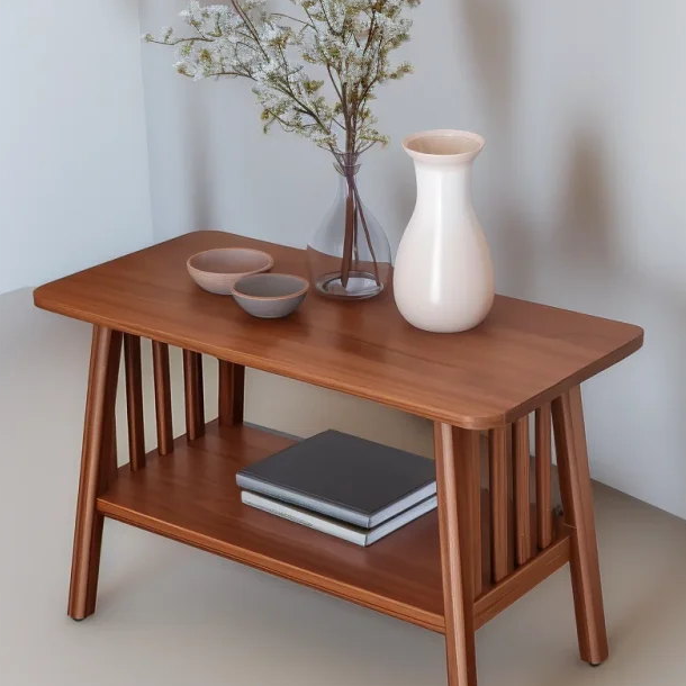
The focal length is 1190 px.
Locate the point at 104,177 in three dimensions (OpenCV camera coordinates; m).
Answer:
(-0.78, -0.54, 3.87)

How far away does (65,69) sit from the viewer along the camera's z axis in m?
3.71

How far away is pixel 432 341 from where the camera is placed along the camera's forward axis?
1.84 m

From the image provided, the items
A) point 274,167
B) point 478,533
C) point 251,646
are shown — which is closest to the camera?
point 478,533

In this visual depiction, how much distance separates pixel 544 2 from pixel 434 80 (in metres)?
0.37

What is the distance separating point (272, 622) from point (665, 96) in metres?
1.21

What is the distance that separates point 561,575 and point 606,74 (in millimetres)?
968

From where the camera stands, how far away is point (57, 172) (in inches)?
149

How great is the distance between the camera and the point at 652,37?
2.20 meters

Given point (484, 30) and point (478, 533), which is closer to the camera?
point (478, 533)

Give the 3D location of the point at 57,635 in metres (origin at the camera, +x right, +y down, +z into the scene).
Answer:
(-0.50, 0.52, 2.12)

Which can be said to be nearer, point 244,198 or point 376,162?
point 376,162

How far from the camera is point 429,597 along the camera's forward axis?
5.90 ft

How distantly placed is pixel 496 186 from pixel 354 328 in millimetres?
836

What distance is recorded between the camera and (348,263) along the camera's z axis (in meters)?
2.01

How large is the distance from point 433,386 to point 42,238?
2.43m

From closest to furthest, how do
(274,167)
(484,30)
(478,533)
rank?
(478,533)
(484,30)
(274,167)

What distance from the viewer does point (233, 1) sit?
2035 mm

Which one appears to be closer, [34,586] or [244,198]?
[34,586]

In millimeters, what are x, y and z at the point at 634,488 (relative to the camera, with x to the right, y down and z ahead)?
(614, 306, 2507)

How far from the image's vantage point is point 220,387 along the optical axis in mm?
2396

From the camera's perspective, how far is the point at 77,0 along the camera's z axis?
145 inches

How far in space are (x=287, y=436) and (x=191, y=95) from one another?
1569mm
